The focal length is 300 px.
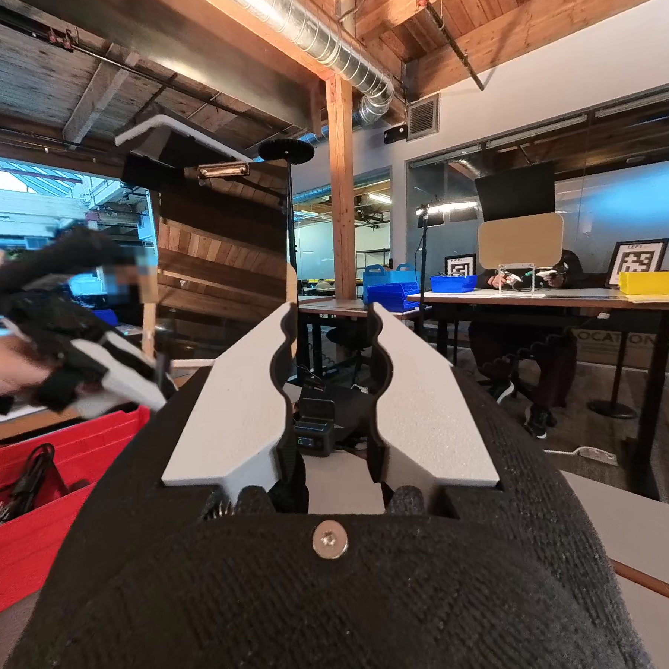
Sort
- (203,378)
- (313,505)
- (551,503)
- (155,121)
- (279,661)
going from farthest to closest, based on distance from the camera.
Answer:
(155,121) > (313,505) > (203,378) > (551,503) > (279,661)

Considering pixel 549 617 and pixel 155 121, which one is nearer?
pixel 549 617

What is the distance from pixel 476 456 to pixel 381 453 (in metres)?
0.021

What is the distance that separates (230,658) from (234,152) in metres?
0.932

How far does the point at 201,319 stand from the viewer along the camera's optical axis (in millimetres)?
639

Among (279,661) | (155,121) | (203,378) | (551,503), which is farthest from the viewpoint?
(155,121)

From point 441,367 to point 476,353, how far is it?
211.8 centimetres

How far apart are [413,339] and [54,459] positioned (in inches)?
25.08

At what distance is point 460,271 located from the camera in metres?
2.510

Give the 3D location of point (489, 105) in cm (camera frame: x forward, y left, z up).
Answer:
(317.2, -164.6, 243.2)

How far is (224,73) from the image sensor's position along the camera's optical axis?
7.204 ft

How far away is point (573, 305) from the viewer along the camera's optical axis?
129.4 cm

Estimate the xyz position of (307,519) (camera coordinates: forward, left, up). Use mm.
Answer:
(53, 5, -33)

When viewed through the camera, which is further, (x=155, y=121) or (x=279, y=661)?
(x=155, y=121)

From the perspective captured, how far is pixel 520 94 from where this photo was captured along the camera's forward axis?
2.984 m

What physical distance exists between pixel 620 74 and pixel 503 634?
163.28 inches

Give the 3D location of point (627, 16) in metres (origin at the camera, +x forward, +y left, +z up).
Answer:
(2.455, -2.411, 2.621)

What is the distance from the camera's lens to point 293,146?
2084mm

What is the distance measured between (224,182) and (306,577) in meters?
0.758

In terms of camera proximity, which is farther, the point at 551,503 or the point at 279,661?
the point at 551,503

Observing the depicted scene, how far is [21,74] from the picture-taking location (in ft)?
11.143

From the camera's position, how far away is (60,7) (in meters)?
1.496

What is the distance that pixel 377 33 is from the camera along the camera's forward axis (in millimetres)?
2569
